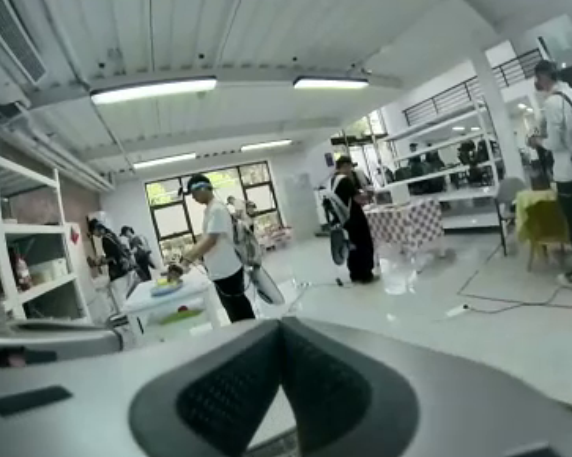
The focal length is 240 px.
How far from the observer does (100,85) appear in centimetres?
180.3

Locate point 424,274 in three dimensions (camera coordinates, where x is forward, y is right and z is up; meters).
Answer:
(2.493, 1.559, -0.551)

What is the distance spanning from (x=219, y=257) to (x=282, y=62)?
2.47m

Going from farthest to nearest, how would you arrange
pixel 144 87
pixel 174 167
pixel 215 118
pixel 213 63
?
pixel 174 167 → pixel 215 118 → pixel 213 63 → pixel 144 87

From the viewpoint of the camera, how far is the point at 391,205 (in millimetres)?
2846

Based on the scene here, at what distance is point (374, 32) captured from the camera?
87.29 inches

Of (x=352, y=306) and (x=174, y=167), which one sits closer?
(x=352, y=306)

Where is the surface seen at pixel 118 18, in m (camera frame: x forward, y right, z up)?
(1.186, -1.307, 1.594)

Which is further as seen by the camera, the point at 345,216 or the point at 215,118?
the point at 215,118

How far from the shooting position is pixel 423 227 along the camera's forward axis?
254.5 centimetres

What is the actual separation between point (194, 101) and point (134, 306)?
2783 mm

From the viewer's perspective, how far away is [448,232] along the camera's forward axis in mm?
3569

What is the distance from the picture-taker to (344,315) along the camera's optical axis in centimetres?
221.1

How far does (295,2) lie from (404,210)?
2.37 metres

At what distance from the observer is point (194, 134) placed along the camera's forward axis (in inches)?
155.38

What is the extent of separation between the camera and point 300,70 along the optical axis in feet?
9.16

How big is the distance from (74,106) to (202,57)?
164.3cm

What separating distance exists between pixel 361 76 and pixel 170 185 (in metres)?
4.02

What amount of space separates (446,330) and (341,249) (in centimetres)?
143.6

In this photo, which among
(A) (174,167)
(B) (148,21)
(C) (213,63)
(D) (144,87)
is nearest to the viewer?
(B) (148,21)

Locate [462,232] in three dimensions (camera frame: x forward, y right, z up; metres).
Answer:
(3.320, 2.797, -0.122)

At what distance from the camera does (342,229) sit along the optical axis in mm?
2672
